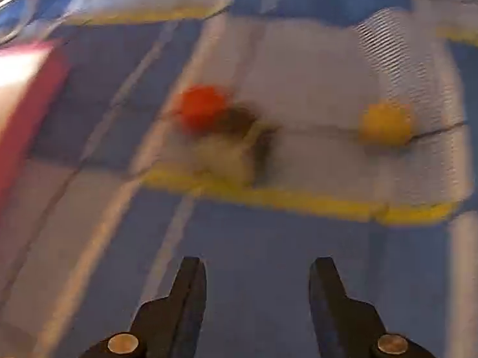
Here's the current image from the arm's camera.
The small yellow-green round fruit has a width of 28 mm.
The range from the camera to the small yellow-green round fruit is 198 mm.
